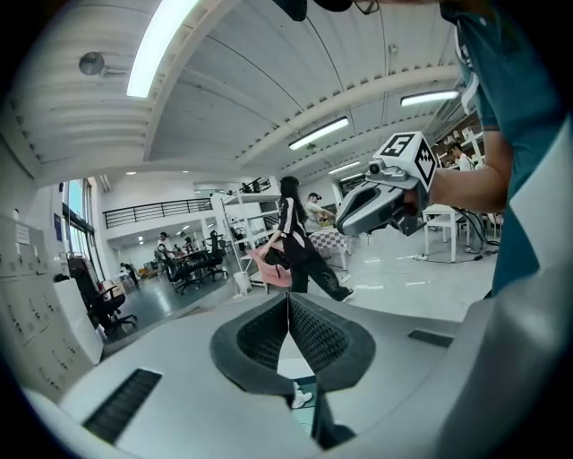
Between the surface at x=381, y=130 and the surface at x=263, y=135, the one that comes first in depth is the surface at x=263, y=135.
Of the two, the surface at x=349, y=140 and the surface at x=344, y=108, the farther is the surface at x=349, y=140.
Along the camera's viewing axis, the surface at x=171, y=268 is 2.5 m out.
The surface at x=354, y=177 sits 6.0 m from the camera.
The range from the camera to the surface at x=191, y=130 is 1.7 m.
